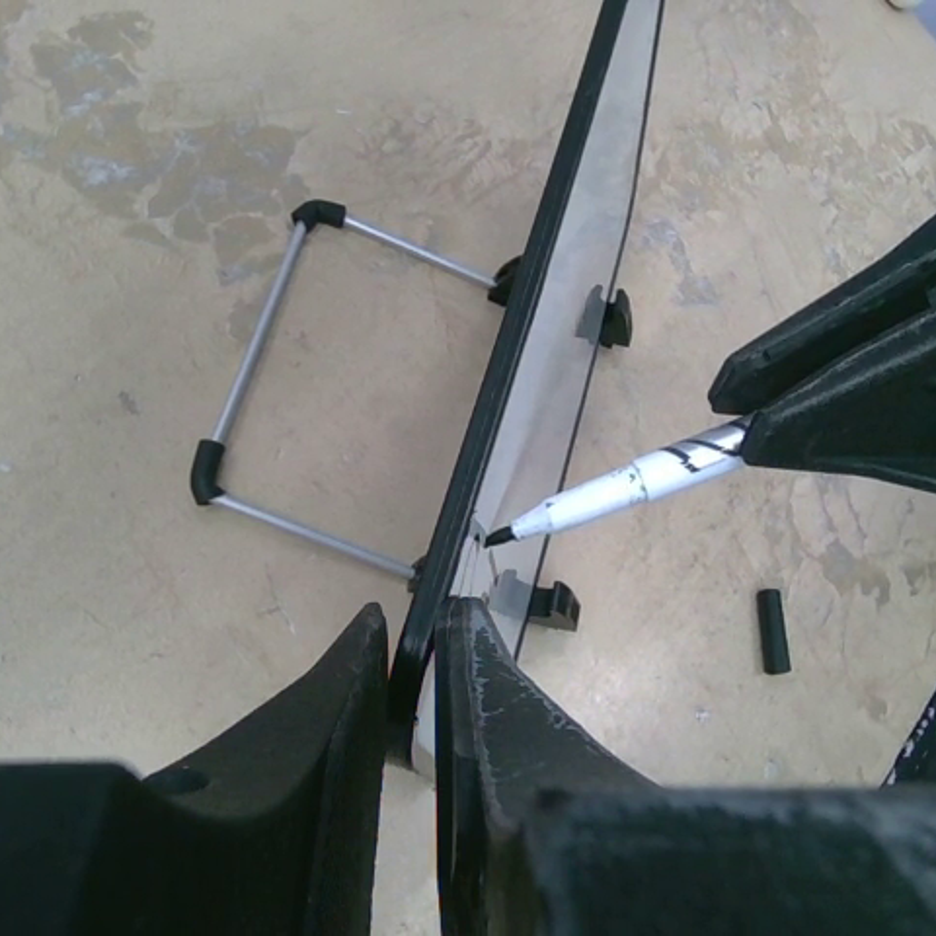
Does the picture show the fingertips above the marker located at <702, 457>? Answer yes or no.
No.
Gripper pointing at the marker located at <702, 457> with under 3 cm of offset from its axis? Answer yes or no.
No
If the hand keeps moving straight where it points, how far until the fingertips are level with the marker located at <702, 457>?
About 34 mm.
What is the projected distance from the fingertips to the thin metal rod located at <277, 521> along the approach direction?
The thin metal rod located at <277, 521>: 133 mm.
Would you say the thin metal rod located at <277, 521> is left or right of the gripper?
I'd say left.
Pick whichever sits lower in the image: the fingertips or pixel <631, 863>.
In the image, pixel <631, 863> appears lower than the fingertips.
